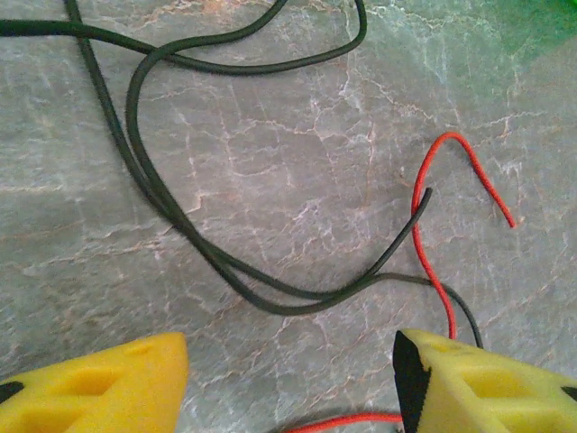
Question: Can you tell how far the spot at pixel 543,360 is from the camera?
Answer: I'd say 24.7 cm.

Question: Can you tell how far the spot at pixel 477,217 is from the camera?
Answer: I'd say 21.0 cm.

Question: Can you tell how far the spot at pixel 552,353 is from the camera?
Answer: I'd say 25.5 cm.

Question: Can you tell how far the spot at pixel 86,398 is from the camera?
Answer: I'd say 6.1 cm.

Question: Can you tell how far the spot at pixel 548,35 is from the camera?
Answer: I'd say 26.2 cm.

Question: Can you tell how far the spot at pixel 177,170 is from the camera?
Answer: I'd say 11.9 cm.

